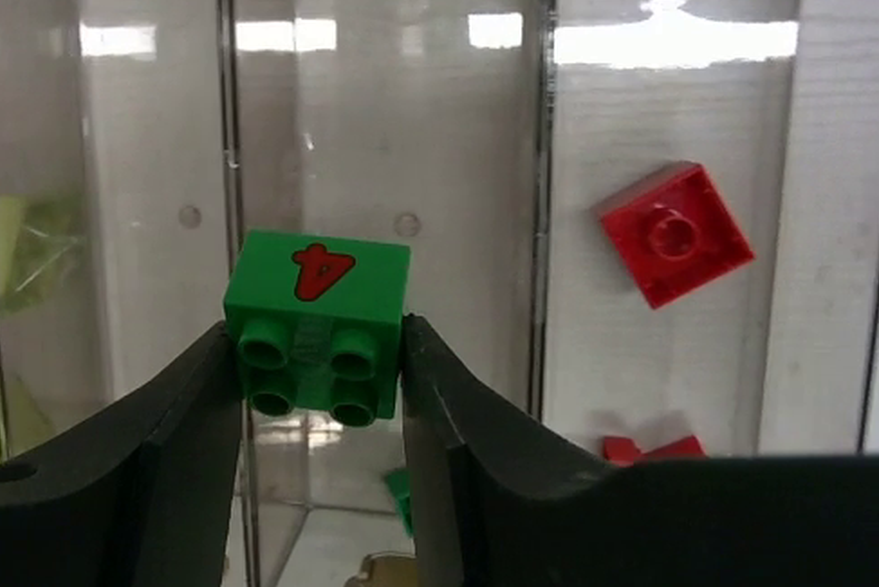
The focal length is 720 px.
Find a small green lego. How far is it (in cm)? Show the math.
Position in the image: (314, 304)
Endpoints: (304, 406), (321, 237)
Size in pixels = sqrt((321 - 304)^2 + (406 - 237)^2) = 170 px
True size ≈ 3.5 cm
Distance = focal length * true size / size in pixels = 720 * 3.5 / 170 = 14.8 cm
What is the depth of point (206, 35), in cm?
24.4
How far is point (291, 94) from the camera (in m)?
0.242
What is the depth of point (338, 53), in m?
0.236
